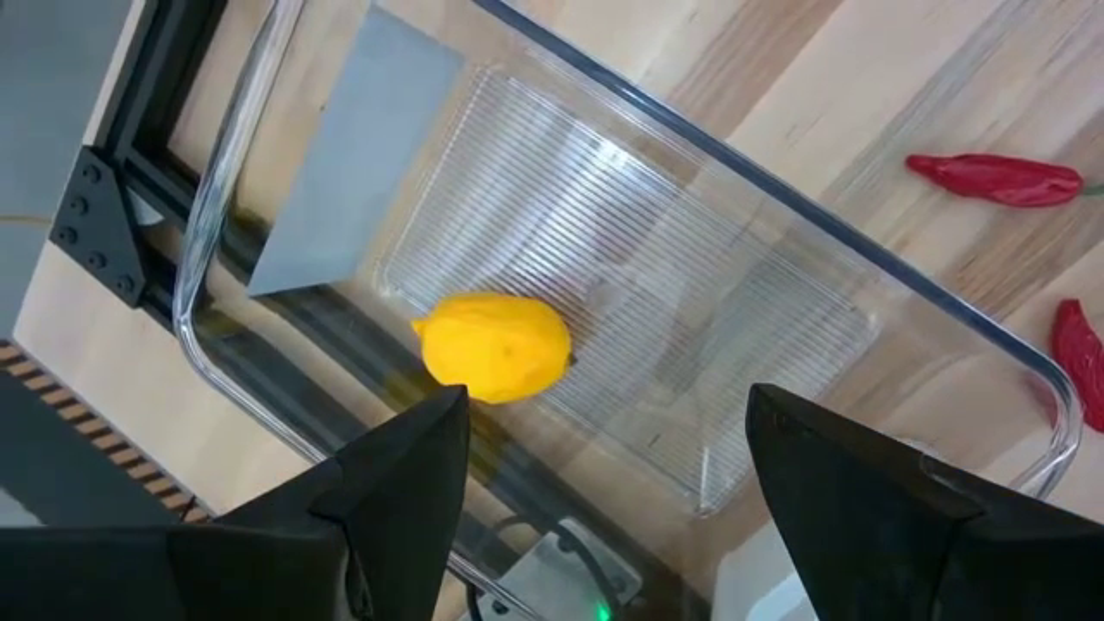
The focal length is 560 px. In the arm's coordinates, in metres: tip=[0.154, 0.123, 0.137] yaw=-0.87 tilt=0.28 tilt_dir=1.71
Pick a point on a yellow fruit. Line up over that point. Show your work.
Yellow fruit: pixel (495, 338)
Spot straight below the gripper: (658, 294)
Gap right in the picture ≈ -0.062 m
Gap up in the picture ≈ -0.014 m
Picture right, in the arm's axes = (cos(yaw), sin(yaw)) = (cos(-0.87), sin(-0.87)) = (0.645, -0.764)
Picture up, in the arm's axes = (-sin(yaw), cos(yaw)) = (0.764, 0.645)
Move = gap right * picture right + gap up * picture up = -0.062 * (0.645, -0.764) + (-0.014) * (0.764, 0.645) = (-0.051, 0.038) m
Goal = tip + move = (0.154, 0.123) + (-0.051, 0.038) = (0.103, 0.161) m
Distance to move = sqrt((-0.051)^2 + 0.038^2) = 0.064 m
Lined up already (within 0.02 m)? 0.064 >= 0.02, so no
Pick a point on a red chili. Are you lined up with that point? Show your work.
Red chili: pixel (1013, 181)
Spot straight below the gripper: (658, 294)
Gap right in the picture ≈ 0.127 m
Gap up in the picture ≈ 0.047 m
Picture right, in the arm's axes = (cos(yaw), sin(yaw)) = (cos(-0.87), sin(-0.87)) = (0.645, -0.764)
Picture up, in the arm's axes = (-sin(yaw), cos(yaw)) = (0.764, 0.645)
Move = gap right * picture right + gap up * picture up = 0.127 * (0.645, -0.764) + 0.047 * (0.764, 0.645) = (0.118, -0.067) m
Goal = tip + move = (0.154, 0.123) + (0.118, -0.067) = (0.272, 0.056) m
Distance to move = sqrt(0.118^2 + (-0.067)^2) = 0.136 m
Lined up (within 0.02 m)? 0.136 >= 0.02, so no
